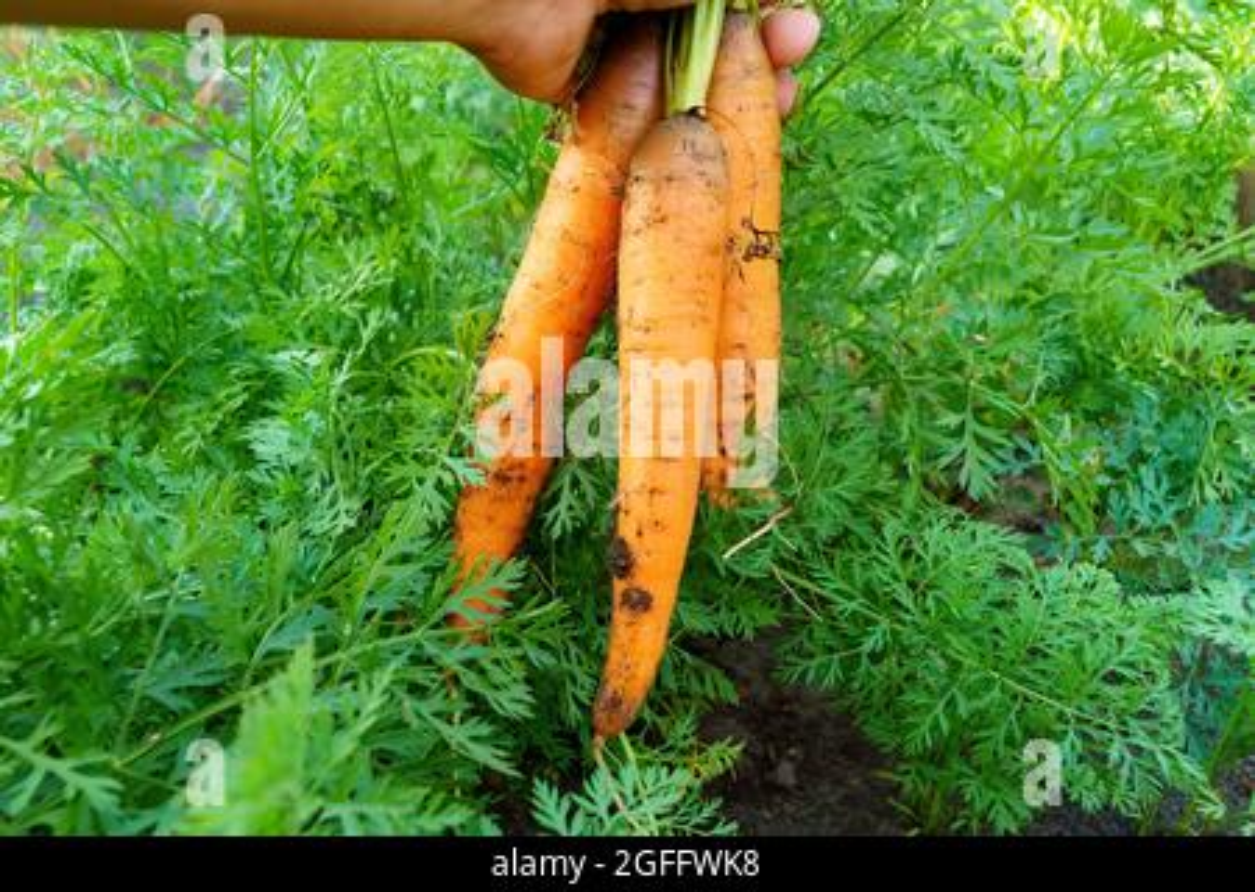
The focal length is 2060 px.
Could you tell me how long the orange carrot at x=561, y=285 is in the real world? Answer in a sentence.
The length of the orange carrot at x=561, y=285 is about 20 centimeters.
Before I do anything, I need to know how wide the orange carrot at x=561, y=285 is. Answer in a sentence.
The physical width of the orange carrot at x=561, y=285 comes out to 3 centimeters.
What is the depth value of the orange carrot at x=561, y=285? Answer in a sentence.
From where the picture was taken, the orange carrot at x=561, y=285 is about 66 centimeters away.
